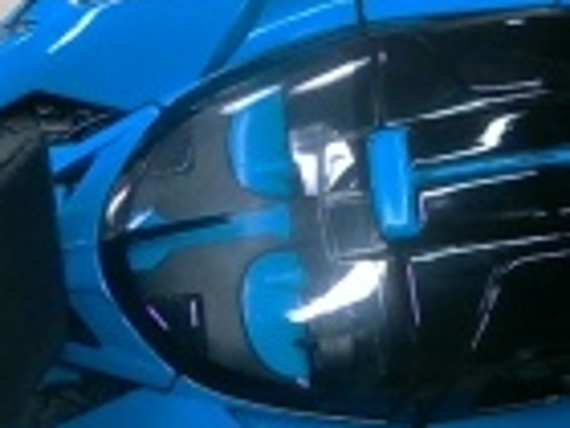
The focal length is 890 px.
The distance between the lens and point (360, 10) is 9.8 centimeters.
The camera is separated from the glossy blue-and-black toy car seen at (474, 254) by 8.8 centimeters.
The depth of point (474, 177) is 8.5 centimeters.
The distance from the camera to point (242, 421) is 9.5 centimeters.
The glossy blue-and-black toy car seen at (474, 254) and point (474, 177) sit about 0.8 centimeters from each other.
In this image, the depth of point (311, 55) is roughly 9.1 centimeters.
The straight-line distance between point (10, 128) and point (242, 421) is 3.9 centimeters.
